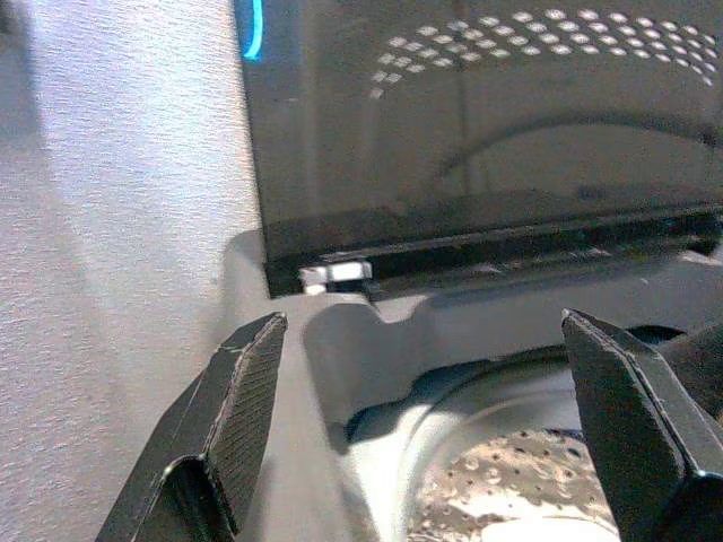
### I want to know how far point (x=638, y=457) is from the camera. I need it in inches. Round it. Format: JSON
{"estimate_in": 3}

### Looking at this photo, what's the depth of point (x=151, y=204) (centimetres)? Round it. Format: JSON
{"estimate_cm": 43}

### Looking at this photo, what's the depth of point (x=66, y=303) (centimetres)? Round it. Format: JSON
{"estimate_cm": 37}

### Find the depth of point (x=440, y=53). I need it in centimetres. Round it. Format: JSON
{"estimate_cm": 27}

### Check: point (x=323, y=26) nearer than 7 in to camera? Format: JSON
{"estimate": false}

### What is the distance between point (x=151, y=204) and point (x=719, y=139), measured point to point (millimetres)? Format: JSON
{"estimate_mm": 488}

